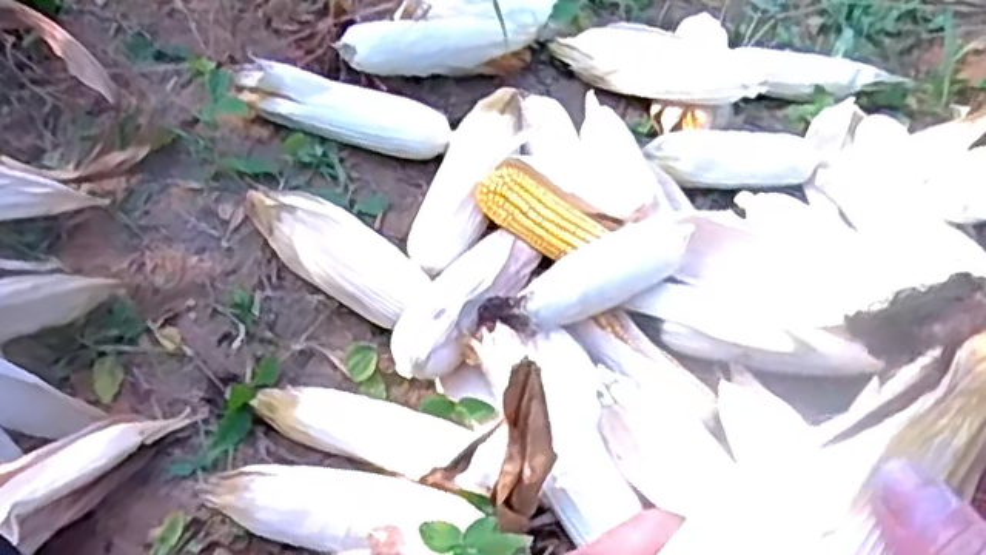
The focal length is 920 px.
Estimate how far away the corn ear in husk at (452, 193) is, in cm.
91.6
